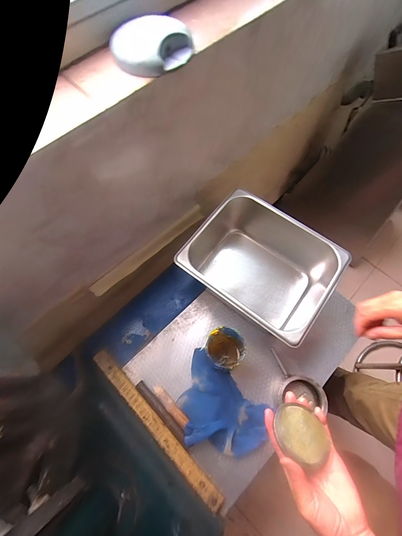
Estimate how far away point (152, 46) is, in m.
0.345
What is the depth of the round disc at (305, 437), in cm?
37.2
